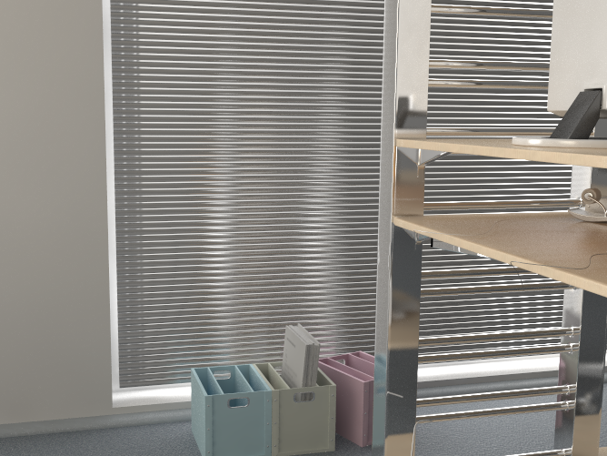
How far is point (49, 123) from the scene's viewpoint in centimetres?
226

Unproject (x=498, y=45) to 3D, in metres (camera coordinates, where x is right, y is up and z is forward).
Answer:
(0.65, 0.60, 2.70)

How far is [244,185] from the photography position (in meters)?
2.52

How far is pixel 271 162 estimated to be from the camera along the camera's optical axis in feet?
8.32

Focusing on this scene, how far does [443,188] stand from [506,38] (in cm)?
54

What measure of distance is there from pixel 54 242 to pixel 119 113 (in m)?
0.42

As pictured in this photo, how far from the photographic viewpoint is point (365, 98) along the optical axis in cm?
260

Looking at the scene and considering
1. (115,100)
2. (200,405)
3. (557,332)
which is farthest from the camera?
(115,100)

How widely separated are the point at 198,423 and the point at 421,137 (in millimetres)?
1088

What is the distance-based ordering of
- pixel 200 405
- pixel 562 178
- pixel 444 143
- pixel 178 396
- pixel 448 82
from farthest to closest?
pixel 562 178
pixel 178 396
pixel 200 405
pixel 448 82
pixel 444 143

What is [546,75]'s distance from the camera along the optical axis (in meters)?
2.77

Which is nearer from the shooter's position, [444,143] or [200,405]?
[444,143]

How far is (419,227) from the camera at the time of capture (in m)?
1.52

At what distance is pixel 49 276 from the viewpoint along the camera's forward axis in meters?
2.32

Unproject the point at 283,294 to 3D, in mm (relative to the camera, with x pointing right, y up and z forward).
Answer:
(-66, -215, 2603)

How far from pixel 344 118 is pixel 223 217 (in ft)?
1.65

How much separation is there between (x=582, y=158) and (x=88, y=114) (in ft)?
5.23

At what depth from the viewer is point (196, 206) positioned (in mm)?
2481

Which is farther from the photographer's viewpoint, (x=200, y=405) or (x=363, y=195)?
(x=363, y=195)

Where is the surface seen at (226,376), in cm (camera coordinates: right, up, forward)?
(-25, -48, 259)

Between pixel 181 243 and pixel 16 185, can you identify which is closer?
pixel 16 185

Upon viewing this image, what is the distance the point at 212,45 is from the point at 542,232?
4.36ft

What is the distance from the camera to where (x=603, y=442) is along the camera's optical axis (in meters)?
2.36
